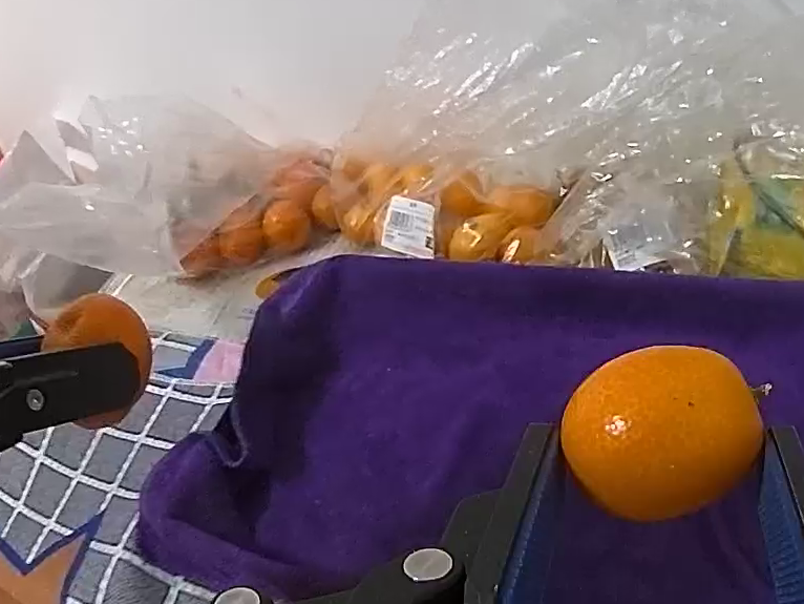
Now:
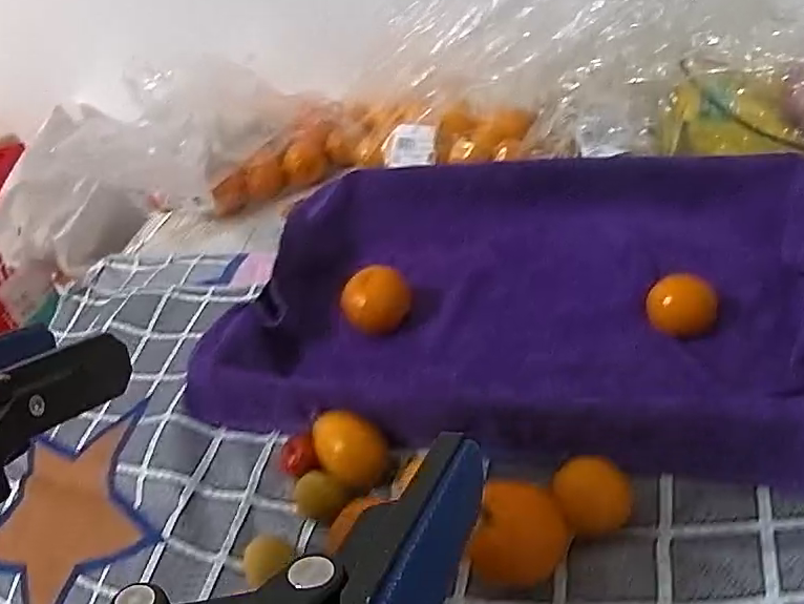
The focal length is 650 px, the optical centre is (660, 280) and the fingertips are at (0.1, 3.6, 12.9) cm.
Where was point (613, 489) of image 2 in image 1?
out of view
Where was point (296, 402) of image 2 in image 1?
[261, 569]
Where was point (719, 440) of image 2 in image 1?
out of view
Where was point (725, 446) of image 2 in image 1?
out of view
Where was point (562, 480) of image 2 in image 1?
out of view
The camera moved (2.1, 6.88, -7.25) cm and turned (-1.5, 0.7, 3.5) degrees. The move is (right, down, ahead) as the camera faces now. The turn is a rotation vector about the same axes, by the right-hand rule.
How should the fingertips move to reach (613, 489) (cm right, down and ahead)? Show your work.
In image 1: out of view, so can't triangulate
Depth by eye ≈ 25.3 cm
Right of the camera ≈ -1.9 cm
Down from the camera ≈ 8.4 cm
From the fingertips = (right, down, depth) - fingertips = (-1.9, 8.4, 25.3) - (0.1, 3.6, 12.9) = (-2.0, 4.8, 12.4) cm
Would closing now pinch that exact spot? no
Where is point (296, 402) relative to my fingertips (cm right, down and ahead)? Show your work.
In image 1: (261, 569)
Lens distortion: too large to triangulate
Depth by eye ≈ 28.7 cm
Right of the camera ≈ -18.4 cm
Down from the camera ≈ 6.2 cm
From the fingertips = (right, down, depth) - fingertips = (-18.4, 6.2, 28.7) - (0.1, 3.6, 12.9) = (-18.5, 2.6, 15.8) cm
Would closing now pinch that exact spot? no
